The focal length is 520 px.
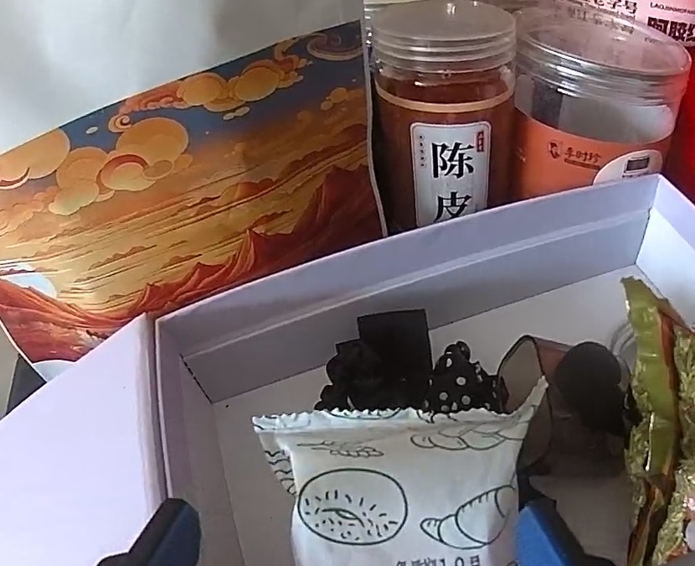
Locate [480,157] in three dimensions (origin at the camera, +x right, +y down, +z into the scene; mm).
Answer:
(55, -54, 209)

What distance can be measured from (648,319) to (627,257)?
0.137 meters

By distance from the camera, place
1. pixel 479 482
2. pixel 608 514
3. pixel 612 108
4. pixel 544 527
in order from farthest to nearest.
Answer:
pixel 612 108 → pixel 608 514 → pixel 479 482 → pixel 544 527

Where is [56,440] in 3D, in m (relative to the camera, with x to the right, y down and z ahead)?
(-0.106, 0.053, 0.159)

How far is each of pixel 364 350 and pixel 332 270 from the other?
32 millimetres

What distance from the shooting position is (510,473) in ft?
0.388

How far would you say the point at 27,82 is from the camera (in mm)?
124

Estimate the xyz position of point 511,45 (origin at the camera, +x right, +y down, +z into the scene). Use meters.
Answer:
(0.065, -0.099, 0.187)

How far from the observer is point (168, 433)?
14.9 centimetres

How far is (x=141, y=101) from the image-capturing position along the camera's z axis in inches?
5.45

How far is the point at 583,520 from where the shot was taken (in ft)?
0.509

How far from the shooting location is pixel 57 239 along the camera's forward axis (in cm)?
15.8

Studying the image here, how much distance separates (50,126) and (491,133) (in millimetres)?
165

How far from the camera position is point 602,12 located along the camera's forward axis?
0.703 feet

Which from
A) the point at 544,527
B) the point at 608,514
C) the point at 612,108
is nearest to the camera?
the point at 544,527

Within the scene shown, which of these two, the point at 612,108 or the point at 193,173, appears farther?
the point at 612,108

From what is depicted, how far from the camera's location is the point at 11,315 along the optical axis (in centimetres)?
19.6

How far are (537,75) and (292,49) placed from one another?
0.346 ft

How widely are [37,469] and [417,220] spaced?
193 mm

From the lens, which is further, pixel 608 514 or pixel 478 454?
pixel 608 514

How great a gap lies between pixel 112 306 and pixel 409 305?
118 mm

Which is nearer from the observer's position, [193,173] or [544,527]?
[544,527]

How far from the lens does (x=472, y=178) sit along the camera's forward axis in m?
0.215
